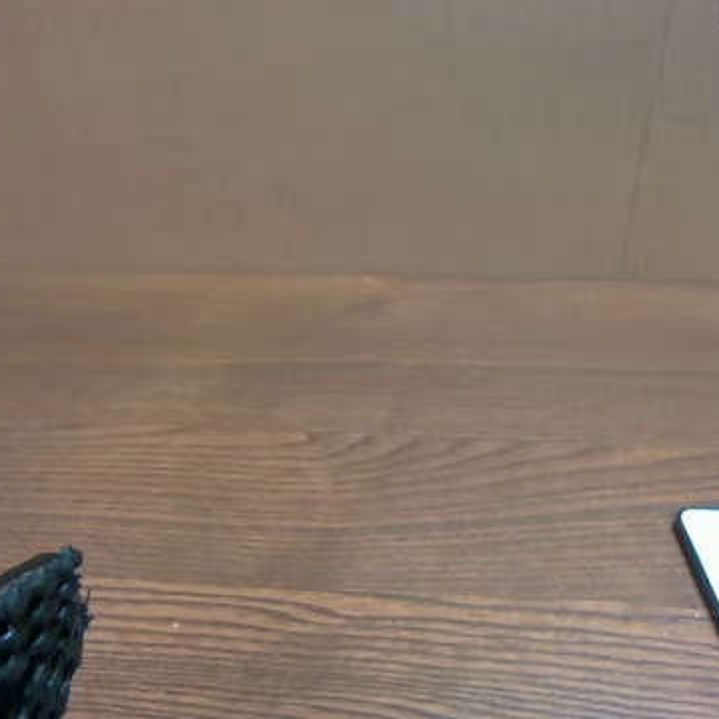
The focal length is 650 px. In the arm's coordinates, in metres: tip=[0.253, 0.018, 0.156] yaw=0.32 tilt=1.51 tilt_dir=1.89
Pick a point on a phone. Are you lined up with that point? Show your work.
Phone: at (718, 532)
Going straight down, the gripper lands: below the image
Offset right in the image ≈ 0.162 m
Offset up in the image ≈ 0.171 m
Image right, in the arm's axes = (cos(yaw), sin(yaw)) = (cos(0.32), sin(0.32)) = (0.949, 0.315)
Image up, in the arm's axes = (-sin(yaw), cos(yaw)) = (-0.315, 0.949)
Move = offset right * image right + offset up * image up = 0.162 * (0.949, 0.315) + 0.171 * (-0.315, 0.949) = (0.100, 0.213) m
Goal = tip + move = (0.253, 0.018) + (0.100, 0.213) = (0.353, 0.231) m
Length of the move = sqrt(0.100^2 + 0.213^2) = 0.235 m
Lined up (within 0.02 m)? 0.235 >= 0.02, so no
